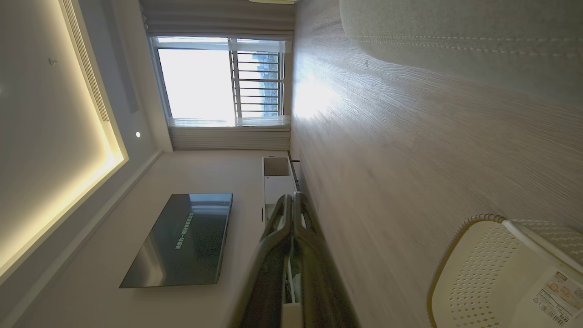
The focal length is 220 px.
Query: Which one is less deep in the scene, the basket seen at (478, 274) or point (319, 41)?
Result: The basket seen at (478, 274).
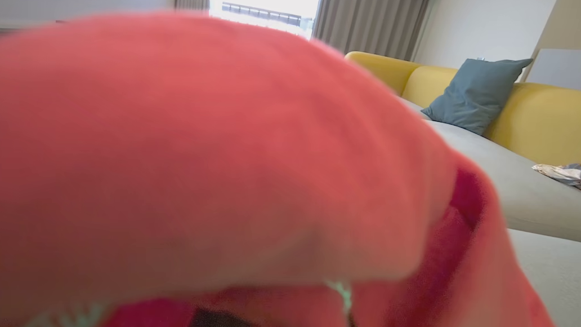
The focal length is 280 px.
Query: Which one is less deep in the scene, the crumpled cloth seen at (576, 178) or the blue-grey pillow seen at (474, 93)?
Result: The crumpled cloth.
